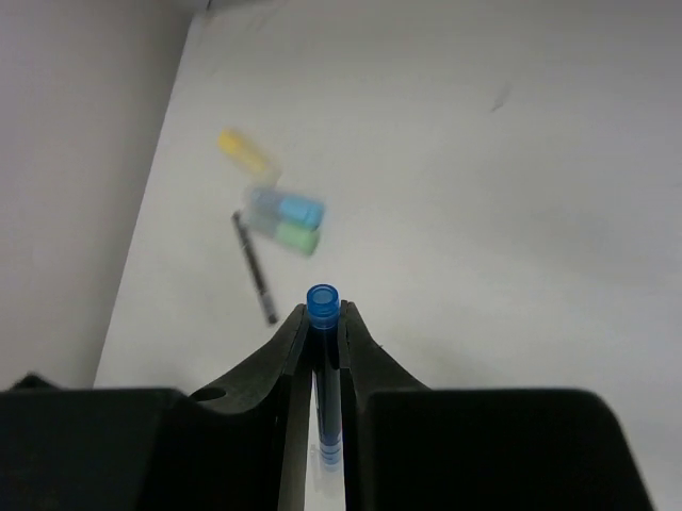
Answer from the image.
Prompt: How far do you reckon point (363,245) is from point (534,21)? In centimeters, please. Tell me briefly.
Response: Roughly 20.2cm in a straight line.

Prompt: How far do you reckon point (355,331) is from point (482,108)? In centimeters, please. Tell me briefly.
Response: Roughly 24.9cm in a straight line.

Prompt: How far do you reckon point (107,29) is from point (595,365)? In centimeters, please. Tell me briefly.
Response: Roughly 75.6cm in a straight line.

